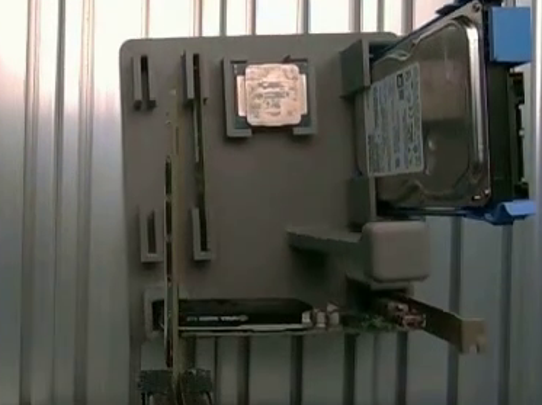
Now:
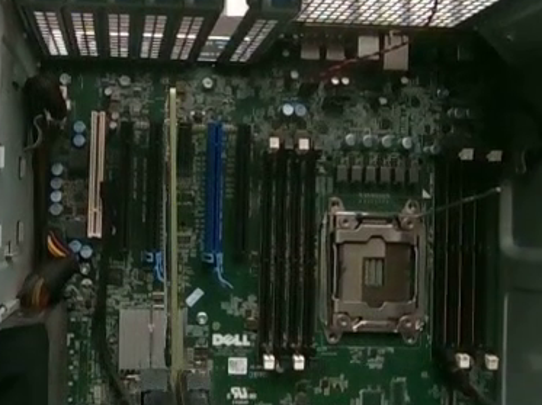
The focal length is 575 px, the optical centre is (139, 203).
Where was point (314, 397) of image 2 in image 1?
out of view
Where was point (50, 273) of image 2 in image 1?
out of view
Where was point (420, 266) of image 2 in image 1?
out of view
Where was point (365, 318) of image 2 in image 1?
out of view
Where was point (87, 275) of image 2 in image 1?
out of view
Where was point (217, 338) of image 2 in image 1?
out of view
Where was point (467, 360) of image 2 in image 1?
out of view
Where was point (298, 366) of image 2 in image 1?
out of view
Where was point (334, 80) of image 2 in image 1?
out of view
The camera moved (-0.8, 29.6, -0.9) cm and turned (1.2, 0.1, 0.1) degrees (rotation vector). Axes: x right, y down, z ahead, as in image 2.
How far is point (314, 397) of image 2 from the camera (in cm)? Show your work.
In image 1: out of view, so can't triangulate
Depth ≈ 40.1 cm
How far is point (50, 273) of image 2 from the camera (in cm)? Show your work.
In image 1: out of view, so can't triangulate
Depth ≈ 33.2 cm
